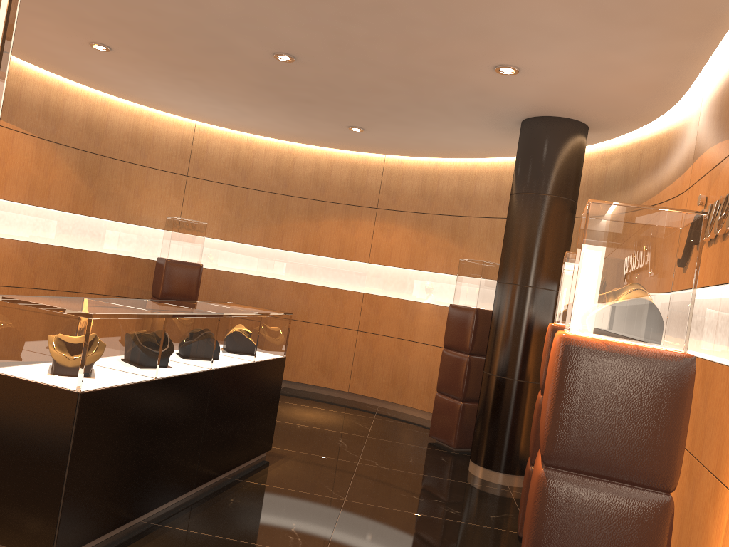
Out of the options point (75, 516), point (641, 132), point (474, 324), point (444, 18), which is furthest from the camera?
point (474, 324)

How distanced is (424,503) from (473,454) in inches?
47.1

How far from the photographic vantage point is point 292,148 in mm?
8637

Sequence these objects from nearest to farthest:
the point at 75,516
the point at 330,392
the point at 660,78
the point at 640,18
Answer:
the point at 75,516 < the point at 640,18 < the point at 660,78 < the point at 330,392

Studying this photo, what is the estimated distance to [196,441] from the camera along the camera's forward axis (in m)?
4.10

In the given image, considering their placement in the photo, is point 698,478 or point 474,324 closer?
point 698,478

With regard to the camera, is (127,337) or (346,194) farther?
(346,194)

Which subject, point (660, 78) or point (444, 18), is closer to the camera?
point (444, 18)

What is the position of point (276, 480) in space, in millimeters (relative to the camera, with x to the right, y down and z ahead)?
(-663, 1559, 4759)

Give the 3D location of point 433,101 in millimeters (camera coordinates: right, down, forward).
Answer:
(628, -1572, 5773)

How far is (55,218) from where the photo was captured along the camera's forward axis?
23.8ft

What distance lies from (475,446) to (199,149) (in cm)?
518

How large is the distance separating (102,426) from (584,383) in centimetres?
231

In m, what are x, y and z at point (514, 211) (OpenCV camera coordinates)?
(1.38, -0.57, 5.80)

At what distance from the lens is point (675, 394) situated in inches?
85.6

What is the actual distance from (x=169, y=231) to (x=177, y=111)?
1.54 metres

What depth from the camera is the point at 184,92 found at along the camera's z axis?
686cm

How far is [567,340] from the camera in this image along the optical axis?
229 centimetres

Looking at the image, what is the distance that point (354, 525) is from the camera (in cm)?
411

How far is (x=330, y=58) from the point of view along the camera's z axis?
16.6ft

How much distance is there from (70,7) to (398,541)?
456 centimetres

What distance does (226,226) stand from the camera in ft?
27.8

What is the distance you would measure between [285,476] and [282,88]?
358cm
